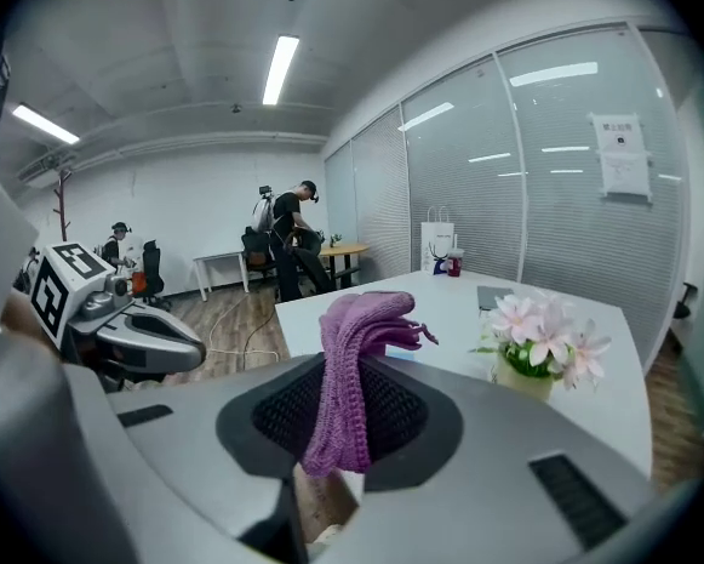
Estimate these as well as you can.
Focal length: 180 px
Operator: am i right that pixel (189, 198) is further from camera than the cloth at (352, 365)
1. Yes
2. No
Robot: 1
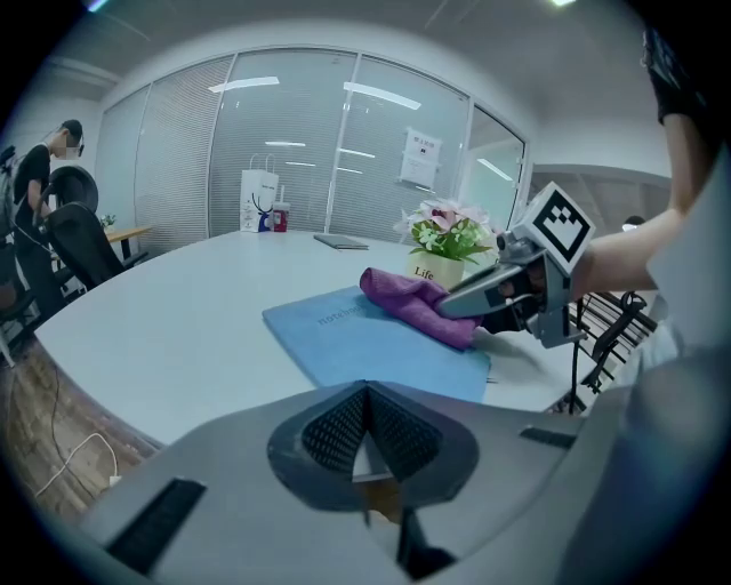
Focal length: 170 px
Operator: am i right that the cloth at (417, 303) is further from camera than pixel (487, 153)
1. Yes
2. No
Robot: 2
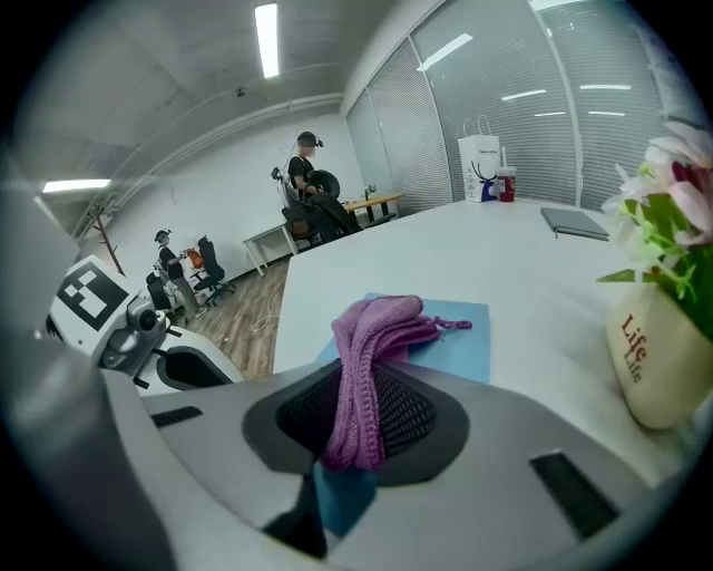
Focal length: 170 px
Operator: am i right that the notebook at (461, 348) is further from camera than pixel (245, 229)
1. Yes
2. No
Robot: 2
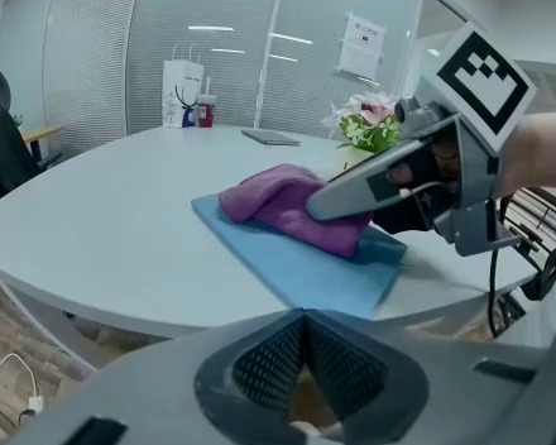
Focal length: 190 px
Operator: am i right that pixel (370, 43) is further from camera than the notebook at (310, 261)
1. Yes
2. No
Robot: 1
